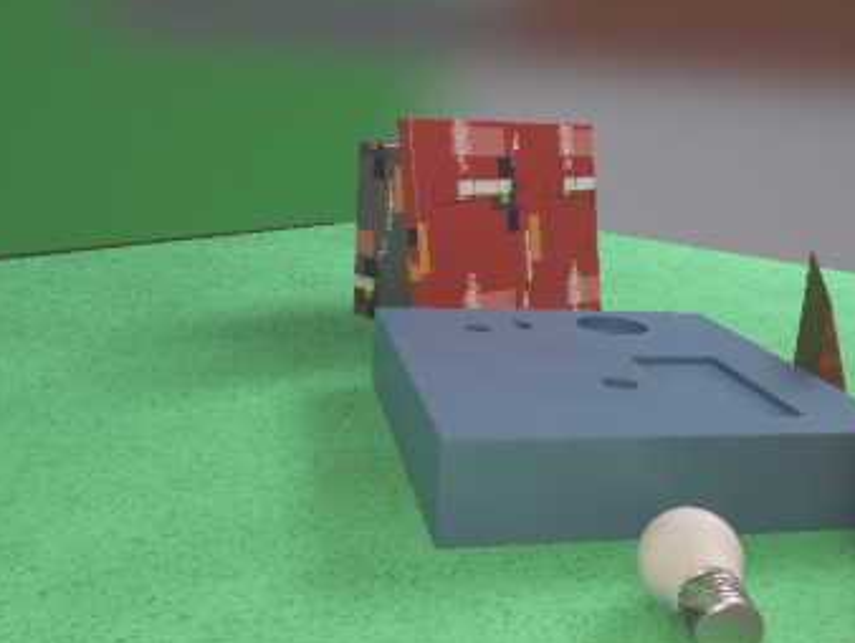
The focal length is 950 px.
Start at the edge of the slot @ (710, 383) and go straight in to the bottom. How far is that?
0.3 centimeters.
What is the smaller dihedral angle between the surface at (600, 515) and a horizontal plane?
90°.
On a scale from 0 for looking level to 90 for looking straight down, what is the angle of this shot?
14°.
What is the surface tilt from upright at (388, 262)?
0°.
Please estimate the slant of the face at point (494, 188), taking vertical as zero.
11°.
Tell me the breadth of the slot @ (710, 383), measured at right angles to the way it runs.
3.6 centimeters.
